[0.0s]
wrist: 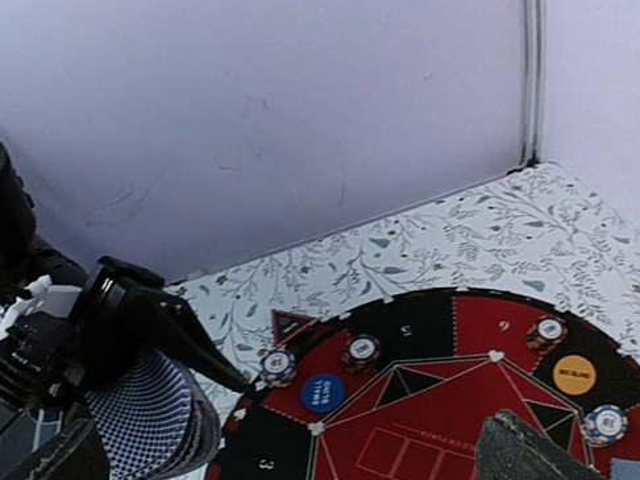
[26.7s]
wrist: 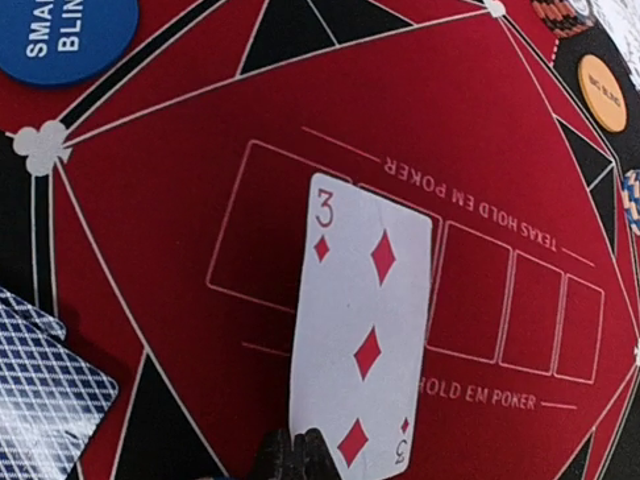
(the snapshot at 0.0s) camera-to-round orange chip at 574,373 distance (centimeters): 41.4
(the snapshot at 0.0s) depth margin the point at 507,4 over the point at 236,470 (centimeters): 17.0
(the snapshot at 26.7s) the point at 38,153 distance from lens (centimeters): 10.3
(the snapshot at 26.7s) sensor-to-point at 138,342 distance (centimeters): 10.8
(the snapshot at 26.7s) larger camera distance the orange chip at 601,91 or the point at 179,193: orange chip at 601,91
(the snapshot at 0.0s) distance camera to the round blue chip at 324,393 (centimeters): 46.5
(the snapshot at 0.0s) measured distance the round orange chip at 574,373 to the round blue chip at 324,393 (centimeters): 27.2
